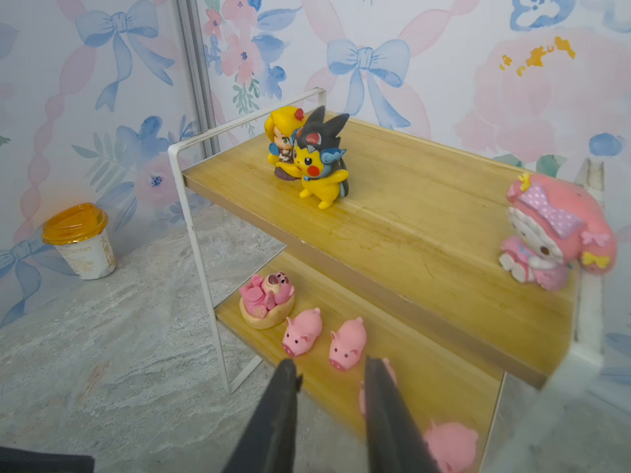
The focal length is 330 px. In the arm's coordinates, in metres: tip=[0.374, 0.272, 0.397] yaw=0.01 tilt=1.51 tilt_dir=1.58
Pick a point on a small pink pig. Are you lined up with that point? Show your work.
Small pink pig: pixel (305, 326)
Where the gripper would land if lowered vertically: (331, 468)
Offset right in the image ≈ -0.025 m
Offset up in the image ≈ 0.166 m
Image right, in the arm's axes = (cos(yaw), sin(yaw)) = (cos(0.01), sin(0.01)) = (1.000, 0.010)
Image up, in the arm's axes = (-sin(yaw), cos(yaw)) = (-0.010, 1.000)
Move = offset right * image right + offset up * image up = -0.025 * (1.000, 0.010) + 0.166 * (-0.010, 1.000) = (-0.027, 0.166) m
Goal = tip + move = (0.374, 0.272) + (-0.027, 0.166) = (0.347, 0.438) m
Length of the move = sqrt((-0.027)^2 + 0.166^2) = 0.168 m
Lined up (within 0.02 m)? 0.168 >= 0.02, so no
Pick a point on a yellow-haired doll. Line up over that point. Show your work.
Yellow-haired doll: pixel (285, 119)
Where the gripper would land if lowered vertically: (331, 468)
Offset right in the image ≈ -0.039 m
Offset up in the image ≈ 0.182 m
Image right, in the arm's axes = (cos(yaw), sin(yaw)) = (cos(0.01), sin(0.01)) = (1.000, 0.010)
Image up, in the arm's axes = (-sin(yaw), cos(yaw)) = (-0.010, 1.000)
Move = offset right * image right + offset up * image up = -0.039 * (1.000, 0.010) + 0.182 * (-0.010, 1.000) = (-0.041, 0.182) m
Goal = tip + move = (0.374, 0.272) + (-0.041, 0.182) = (0.333, 0.454) m
Length of the move = sqrt((-0.041)^2 + 0.182^2) = 0.187 m
Lined up before the move (within 0.02 m)? 0.187 >= 0.02, so no
